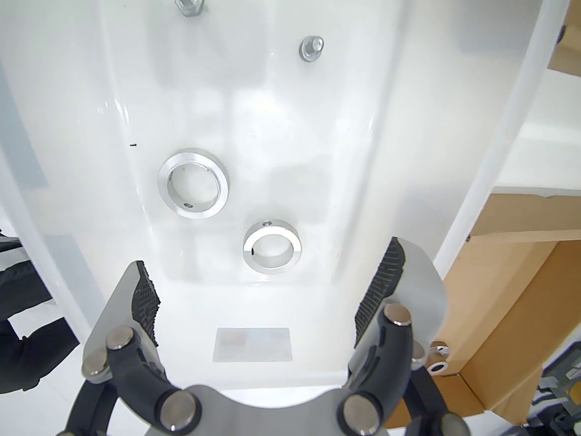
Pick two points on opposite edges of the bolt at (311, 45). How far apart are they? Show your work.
Actual span ≈ 1.5 cm
Edge pixels: (306, 61), (316, 35)
Span in the image = sqrt((316 - 306)^2 + (61 - 35)^2) = 28 px
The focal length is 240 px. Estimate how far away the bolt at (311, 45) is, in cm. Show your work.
Distance from the camera = focal length * actual span / span in the image = 240 * 1.5 / 28 = 12.9 cm
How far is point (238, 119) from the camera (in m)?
0.16
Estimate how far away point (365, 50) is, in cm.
14.0
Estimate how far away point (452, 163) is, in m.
0.18
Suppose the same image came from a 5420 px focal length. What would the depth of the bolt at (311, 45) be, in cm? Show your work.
Distance from the camera = focal length * actual span / span in the image = 5420 * 1.5 / 28 = 290.4 cm
